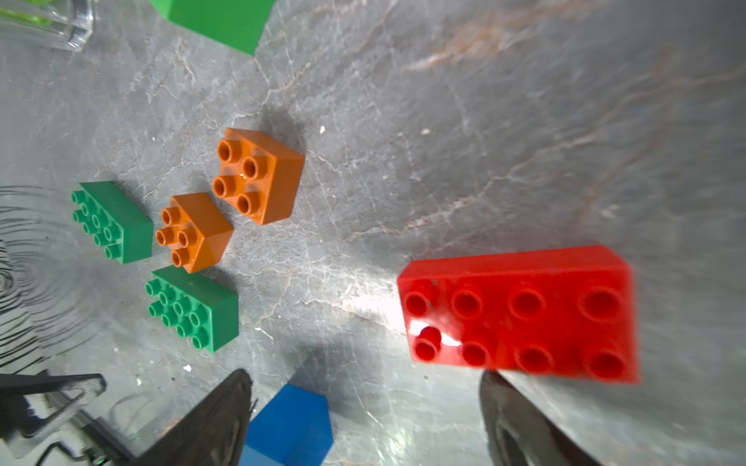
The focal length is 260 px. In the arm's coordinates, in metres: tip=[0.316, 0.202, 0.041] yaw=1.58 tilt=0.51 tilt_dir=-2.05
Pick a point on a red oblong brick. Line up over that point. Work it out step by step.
Red oblong brick: pixel (521, 319)
Going straight down, the gripper lands at: (397, 333)
Offset right in the picture ≈ 0.046 m
Offset up in the picture ≈ 0.030 m
Picture right, in the arm's axes = (cos(yaw), sin(yaw)) = (cos(1.58), sin(1.58)) = (-0.009, 1.000)
Picture up, in the arm's axes = (-sin(yaw), cos(yaw)) = (-1.000, -0.009)
Move = offset right × picture right + offset up × picture up = 0.046 × (-0.009, 1.000) + 0.030 × (-1.000, -0.009) = (-0.030, 0.046) m
Goal = tip + move = (0.316, 0.202) + (-0.030, 0.046) = (0.286, 0.248) m
Distance to move = √((-0.030)² + 0.046²) = 0.055 m
Lined up already (within 0.02 m)? 0.055 ≥ 0.02, so no
